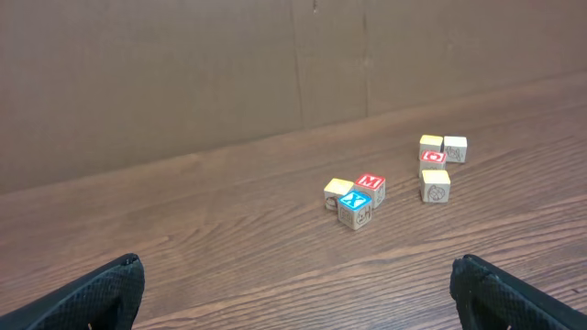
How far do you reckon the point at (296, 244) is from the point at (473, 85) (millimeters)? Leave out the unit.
608
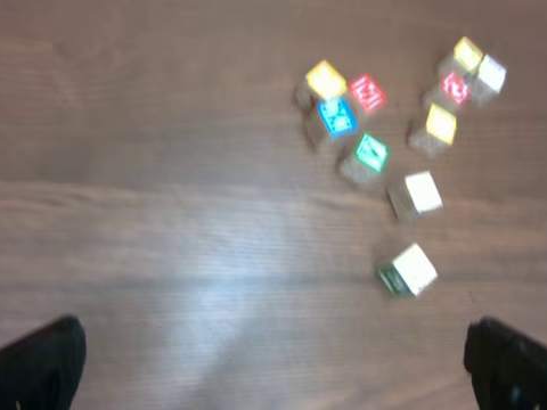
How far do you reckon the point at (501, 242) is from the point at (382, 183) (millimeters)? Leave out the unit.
142
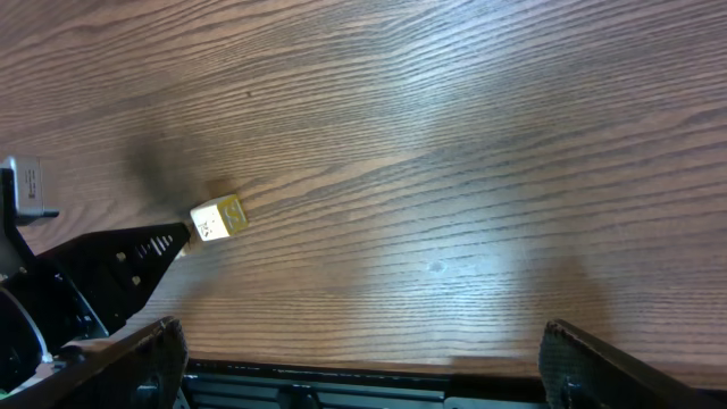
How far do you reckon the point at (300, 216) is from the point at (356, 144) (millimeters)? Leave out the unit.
83
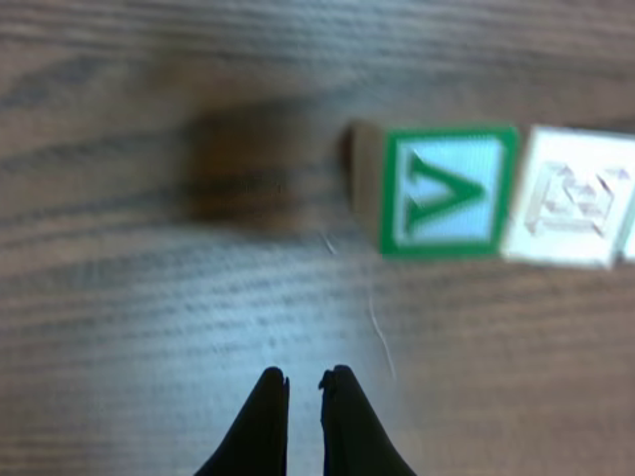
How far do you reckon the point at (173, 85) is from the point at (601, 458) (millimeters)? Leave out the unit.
200
